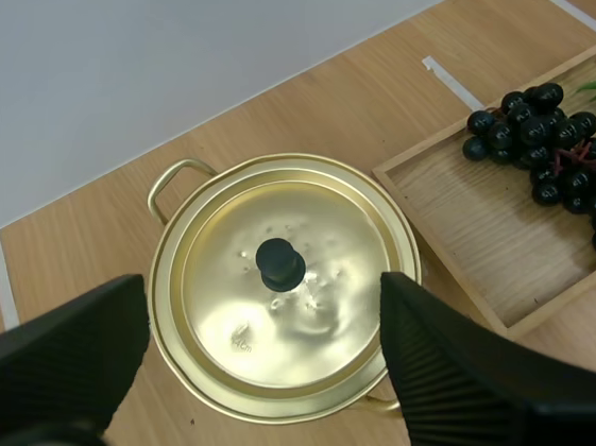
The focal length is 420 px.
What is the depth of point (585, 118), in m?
0.304
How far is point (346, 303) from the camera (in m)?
0.245
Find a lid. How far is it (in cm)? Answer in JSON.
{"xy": [272, 257], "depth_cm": 23.5}
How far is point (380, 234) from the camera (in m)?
0.266
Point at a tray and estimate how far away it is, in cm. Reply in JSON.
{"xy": [523, 259], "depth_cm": 30.9}
